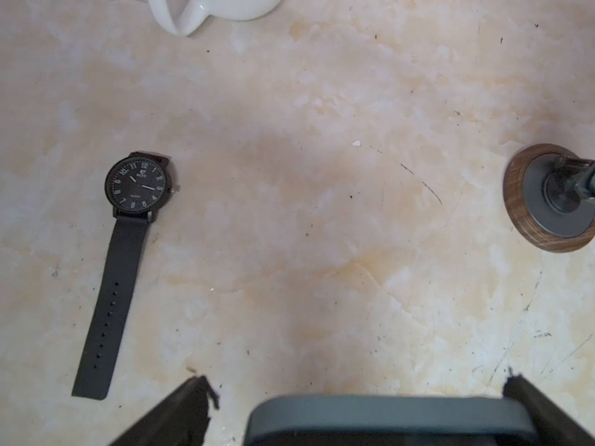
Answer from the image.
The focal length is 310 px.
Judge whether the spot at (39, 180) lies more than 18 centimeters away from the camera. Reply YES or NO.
YES.
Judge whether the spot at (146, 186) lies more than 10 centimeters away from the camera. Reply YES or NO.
YES.
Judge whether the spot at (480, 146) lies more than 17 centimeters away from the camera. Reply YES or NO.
YES.
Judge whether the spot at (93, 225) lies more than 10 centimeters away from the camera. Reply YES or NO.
YES.
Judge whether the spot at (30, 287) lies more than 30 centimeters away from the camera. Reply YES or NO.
NO.
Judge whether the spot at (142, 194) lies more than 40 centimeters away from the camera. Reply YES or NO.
NO.
